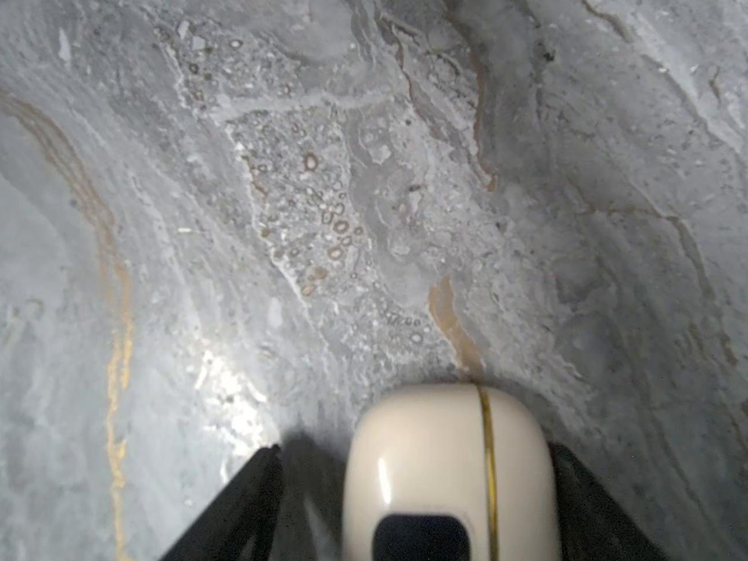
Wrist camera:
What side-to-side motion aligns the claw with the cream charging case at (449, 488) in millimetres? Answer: Right 9 mm
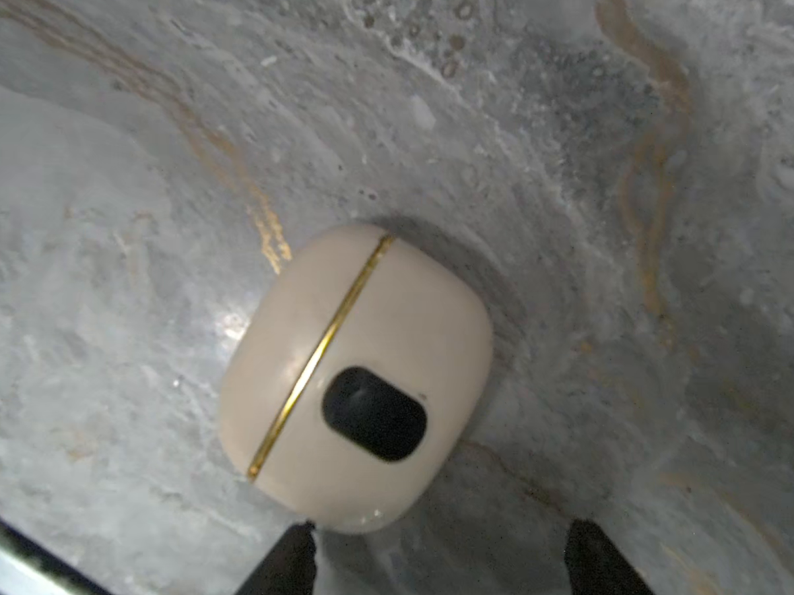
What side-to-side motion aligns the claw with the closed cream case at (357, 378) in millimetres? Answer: Left 14 mm
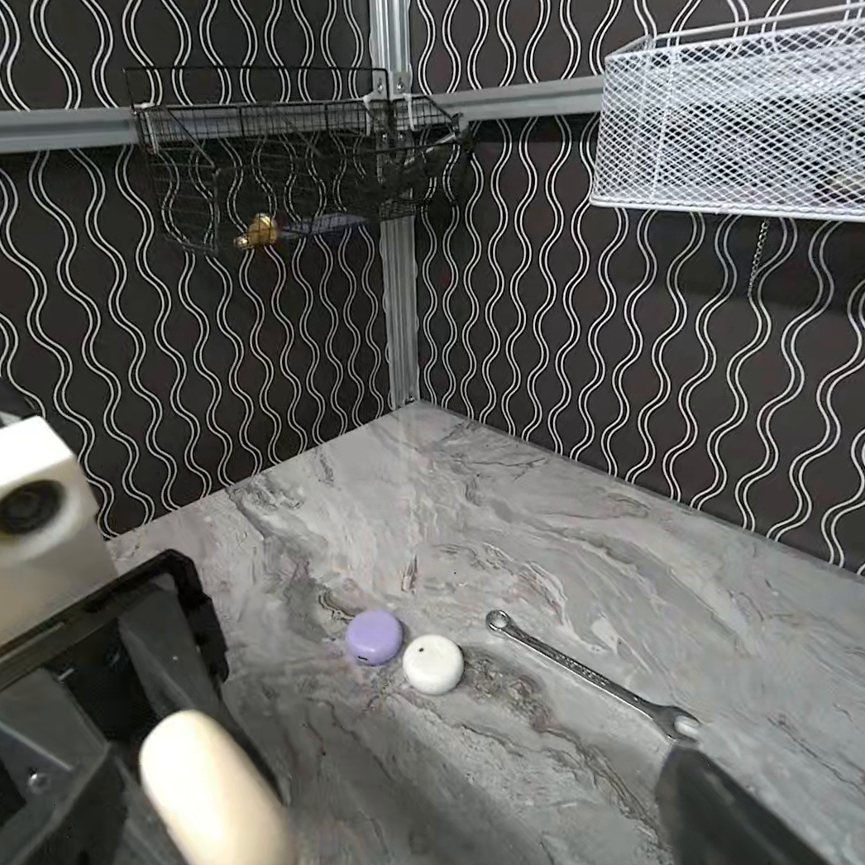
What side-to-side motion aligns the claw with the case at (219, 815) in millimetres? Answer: Left 41 mm
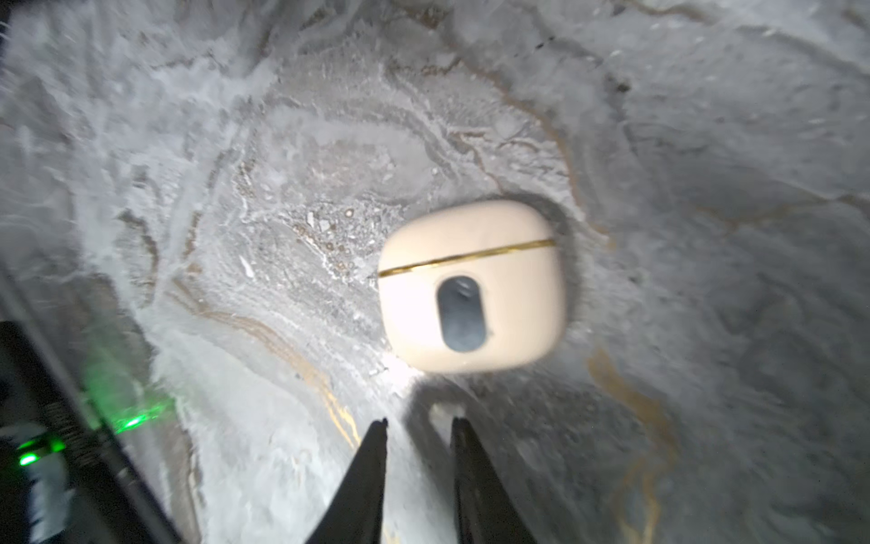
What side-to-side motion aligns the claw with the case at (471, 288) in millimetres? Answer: Right 15 mm
